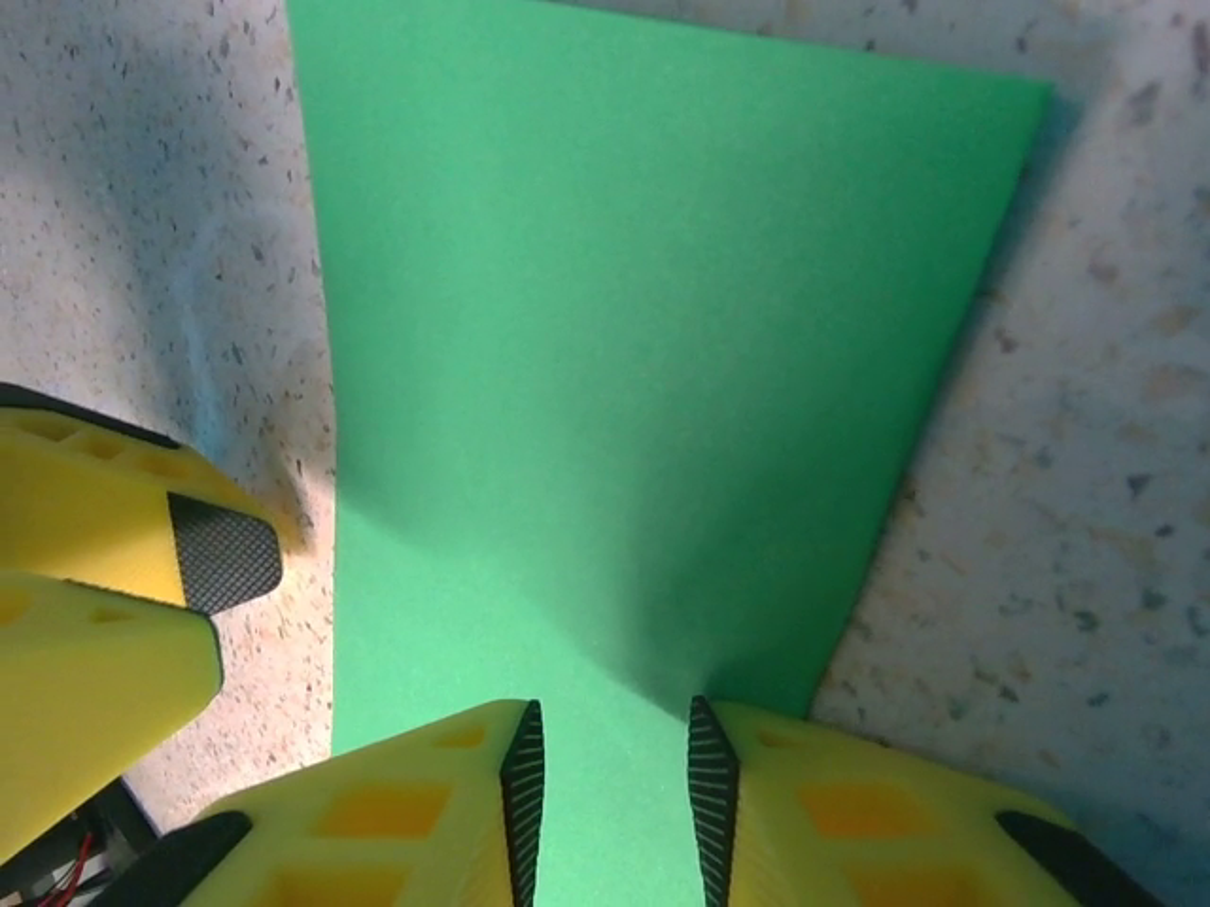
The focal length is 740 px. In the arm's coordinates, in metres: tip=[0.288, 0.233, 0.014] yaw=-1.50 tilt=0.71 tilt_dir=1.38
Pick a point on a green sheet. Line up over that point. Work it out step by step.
Green sheet: pixel (653, 265)
Going straight down, the gripper lands at: (653, 709)
Gap right in the picture ≈ 0.001 m
Gap up in the picture ≈ 0.057 m
Picture right, in the arm's axes = (cos(yaw), sin(yaw)) = (cos(-1.50), sin(-1.50)) = (0.071, -0.997)
Picture up, in the arm's axes = (-sin(yaw), cos(yaw)) = (0.997, 0.071)
Move = gap right · picture right + gap up · picture up = 0.001 · (0.071, -0.997) + 0.057 · (0.997, 0.071) = (0.057, 0.003) m
Target = tip + move = (0.288, 0.233) + (0.057, 0.003) = (0.345, 0.236) m
Distance to move = √(0.057² + 0.003²) = 0.057 m
Lined up before moving (within 0.02 m)? 0.057 ≥ 0.02, so no
